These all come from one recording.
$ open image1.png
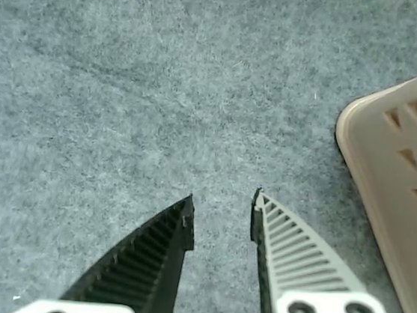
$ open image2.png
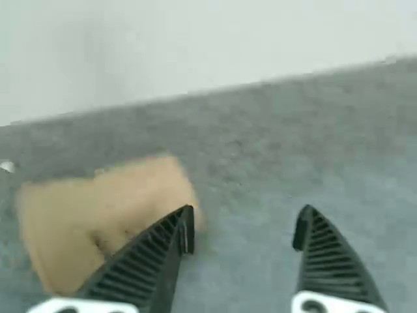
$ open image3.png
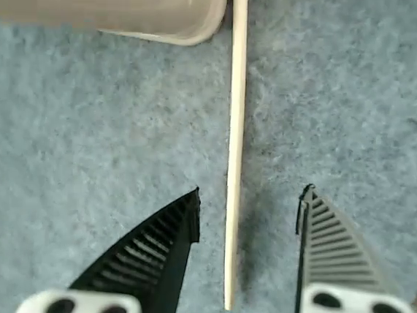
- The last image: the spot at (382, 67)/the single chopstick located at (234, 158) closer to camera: The spot at (382, 67)
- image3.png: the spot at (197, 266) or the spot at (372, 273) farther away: The spot at (197, 266)
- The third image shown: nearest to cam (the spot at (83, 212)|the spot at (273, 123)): The spot at (273, 123)
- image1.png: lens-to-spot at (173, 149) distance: 17 centimeters
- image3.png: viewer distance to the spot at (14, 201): 21 centimeters
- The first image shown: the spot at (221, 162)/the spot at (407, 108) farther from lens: The spot at (221, 162)
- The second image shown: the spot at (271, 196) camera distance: 23 centimeters
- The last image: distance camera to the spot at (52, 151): 19 centimeters
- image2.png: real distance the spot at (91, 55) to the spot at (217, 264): 21 centimeters
